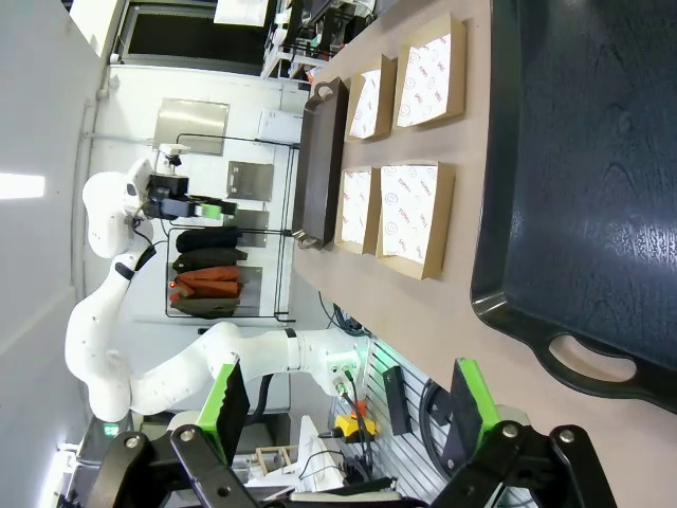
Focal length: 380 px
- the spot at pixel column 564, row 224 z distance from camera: 0.288m.
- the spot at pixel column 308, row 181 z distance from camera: 0.998m.
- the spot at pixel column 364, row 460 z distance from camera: 0.876m.
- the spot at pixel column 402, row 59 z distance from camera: 0.525m.
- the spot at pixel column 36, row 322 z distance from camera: 2.454m.
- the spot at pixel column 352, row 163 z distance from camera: 0.746m.
